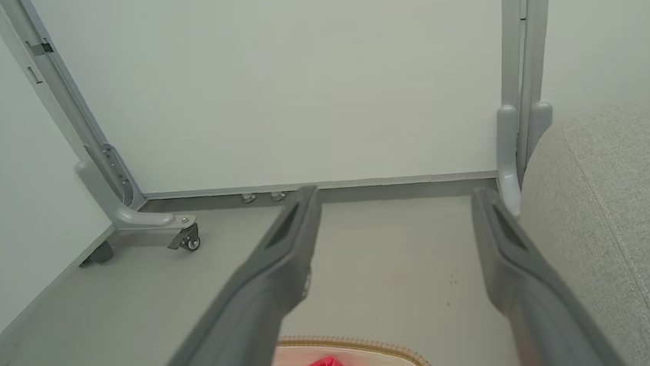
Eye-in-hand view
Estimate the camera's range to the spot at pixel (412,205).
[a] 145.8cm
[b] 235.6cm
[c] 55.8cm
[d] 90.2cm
d
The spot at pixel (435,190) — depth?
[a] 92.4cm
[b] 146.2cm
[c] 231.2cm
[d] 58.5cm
a
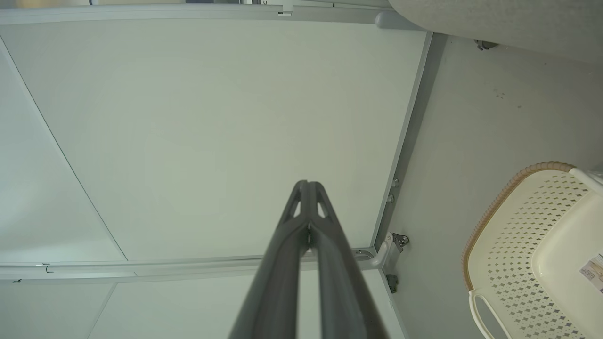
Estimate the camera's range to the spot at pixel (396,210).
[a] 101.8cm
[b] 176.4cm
a
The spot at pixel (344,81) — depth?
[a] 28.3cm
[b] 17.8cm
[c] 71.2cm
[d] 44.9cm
c
